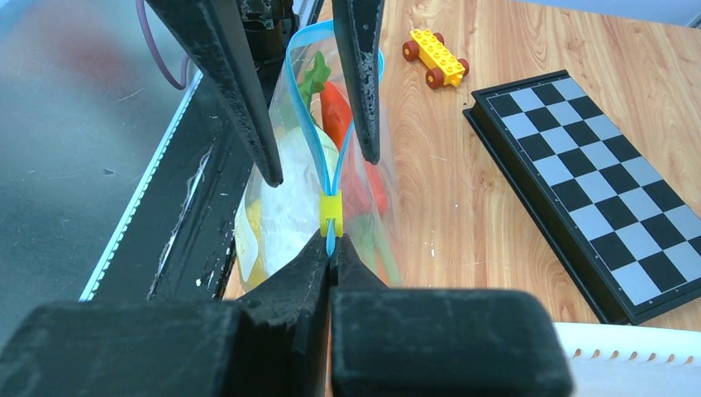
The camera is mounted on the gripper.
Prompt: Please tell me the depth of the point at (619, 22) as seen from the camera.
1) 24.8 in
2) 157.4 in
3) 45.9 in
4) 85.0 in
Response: 1

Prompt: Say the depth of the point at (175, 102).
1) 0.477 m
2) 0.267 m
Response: 1

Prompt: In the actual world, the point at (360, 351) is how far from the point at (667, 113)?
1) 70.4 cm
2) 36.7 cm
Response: 1

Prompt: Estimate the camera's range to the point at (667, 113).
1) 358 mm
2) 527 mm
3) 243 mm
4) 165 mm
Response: 2

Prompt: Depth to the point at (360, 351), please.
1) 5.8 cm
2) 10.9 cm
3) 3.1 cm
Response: 3

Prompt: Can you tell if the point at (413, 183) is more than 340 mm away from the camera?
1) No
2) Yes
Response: 2

